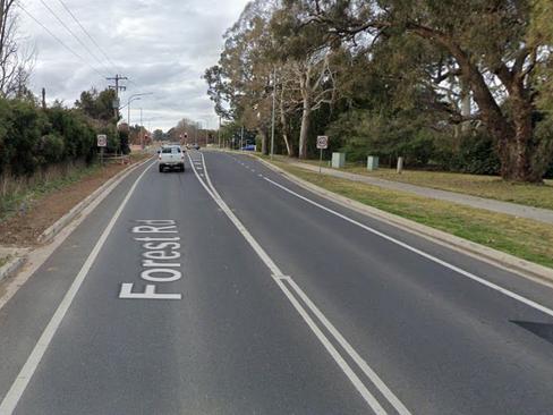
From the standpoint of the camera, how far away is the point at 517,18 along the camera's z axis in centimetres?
2183

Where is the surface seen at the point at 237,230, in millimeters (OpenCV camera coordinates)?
(-885, 524, 12077)

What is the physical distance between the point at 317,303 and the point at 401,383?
7.36ft

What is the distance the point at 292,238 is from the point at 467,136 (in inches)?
1374

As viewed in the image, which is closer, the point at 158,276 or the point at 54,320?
the point at 54,320

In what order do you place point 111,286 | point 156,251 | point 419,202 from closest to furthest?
point 111,286 < point 156,251 < point 419,202

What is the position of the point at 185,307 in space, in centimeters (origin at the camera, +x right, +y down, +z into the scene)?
(-110, 121, 639)

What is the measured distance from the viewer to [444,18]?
22406 millimetres

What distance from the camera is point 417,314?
257 inches

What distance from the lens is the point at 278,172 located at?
116ft

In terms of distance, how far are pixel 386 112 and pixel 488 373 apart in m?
35.6

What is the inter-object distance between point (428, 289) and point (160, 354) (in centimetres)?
426

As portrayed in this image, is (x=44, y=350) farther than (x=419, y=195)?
No

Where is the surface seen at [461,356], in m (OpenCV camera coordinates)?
(1.78, 1.44, 5.30)

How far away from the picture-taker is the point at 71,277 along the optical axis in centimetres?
764

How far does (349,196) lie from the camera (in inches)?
803

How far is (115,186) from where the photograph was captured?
2317 centimetres

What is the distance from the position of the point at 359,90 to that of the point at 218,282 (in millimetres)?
24317

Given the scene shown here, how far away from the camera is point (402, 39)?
26538 millimetres

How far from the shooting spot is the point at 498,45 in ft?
71.6

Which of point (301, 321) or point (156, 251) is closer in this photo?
point (301, 321)

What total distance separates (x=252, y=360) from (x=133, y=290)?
2698mm

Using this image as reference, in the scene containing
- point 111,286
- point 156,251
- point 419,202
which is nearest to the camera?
point 111,286
